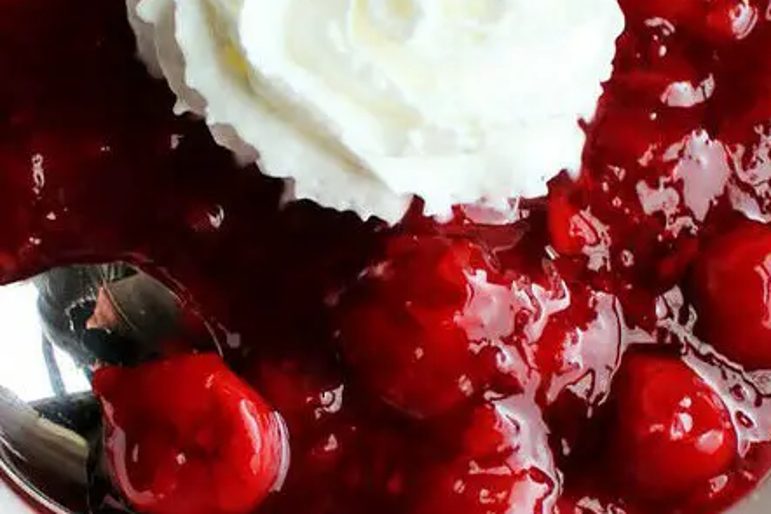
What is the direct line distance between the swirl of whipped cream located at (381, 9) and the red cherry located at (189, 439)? Going straight from the swirl of whipped cream located at (381, 9) to the red cherry located at (189, 439) covers 0.056 m.
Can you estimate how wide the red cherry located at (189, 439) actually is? The physical width of the red cherry located at (189, 439) comes out to 0.020 m.
